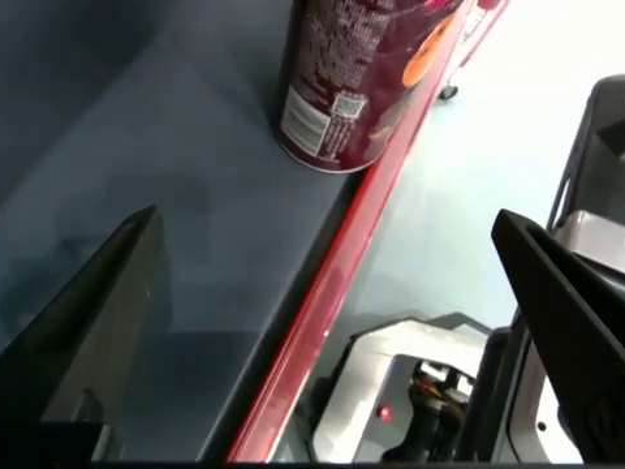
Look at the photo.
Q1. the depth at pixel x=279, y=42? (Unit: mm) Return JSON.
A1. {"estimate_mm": 264}

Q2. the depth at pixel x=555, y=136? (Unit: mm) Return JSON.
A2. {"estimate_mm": 1630}

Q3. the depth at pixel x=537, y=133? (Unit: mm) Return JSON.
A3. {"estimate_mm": 1625}

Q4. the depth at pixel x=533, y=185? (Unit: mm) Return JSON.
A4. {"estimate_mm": 1522}

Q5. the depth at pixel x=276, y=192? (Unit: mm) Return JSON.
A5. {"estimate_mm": 225}

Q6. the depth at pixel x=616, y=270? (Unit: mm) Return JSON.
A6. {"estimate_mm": 400}

